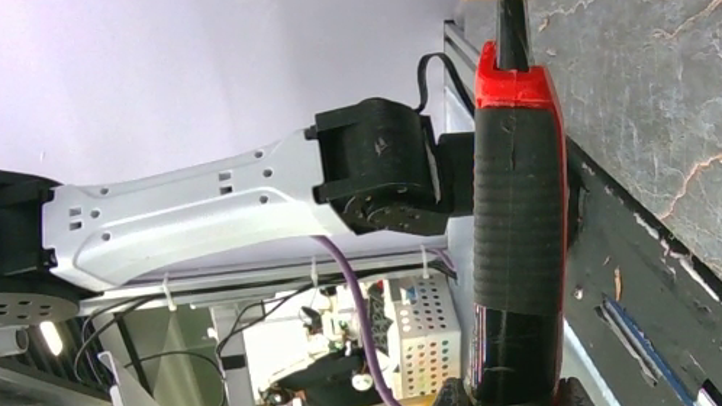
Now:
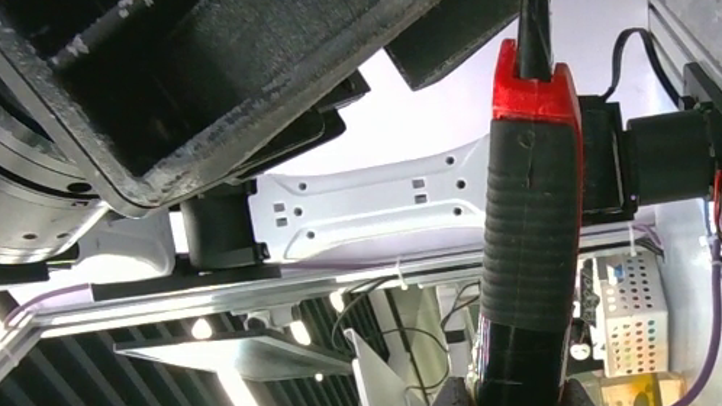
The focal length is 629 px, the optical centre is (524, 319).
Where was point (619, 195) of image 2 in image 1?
[438, 203]
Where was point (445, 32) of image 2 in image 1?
moved
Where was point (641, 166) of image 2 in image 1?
[455, 177]
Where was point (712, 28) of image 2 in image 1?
hidden
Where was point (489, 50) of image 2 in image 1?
[281, 58]
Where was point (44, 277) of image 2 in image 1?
out of view
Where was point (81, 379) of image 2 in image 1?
out of view
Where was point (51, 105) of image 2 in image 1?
out of view
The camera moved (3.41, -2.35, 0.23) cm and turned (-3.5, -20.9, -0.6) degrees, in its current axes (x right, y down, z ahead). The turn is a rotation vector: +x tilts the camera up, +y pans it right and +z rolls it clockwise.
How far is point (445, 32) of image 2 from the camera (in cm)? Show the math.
In image 1: it moved, so can't triangulate
Depth by eye ~ 17.3 cm
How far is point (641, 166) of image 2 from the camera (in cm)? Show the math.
In image 1: (455, 177)
Lens distortion: small
Without the rotation = (455, 177) rotated by (3.5, 20.9, 0.6) degrees = (691, 131)
Disparity in x = 691 - 641 = 50 px
Pixels from centre = 691 - 524 = 167 px
Depth = (focal length * move right - pixels from centre * move ahead) / disparity = (629 * 3.41 - 167 * 0.23) / 50 = (2144.89 - 38.41) / 50 = 2106.48 / 50 = 42.1 cm
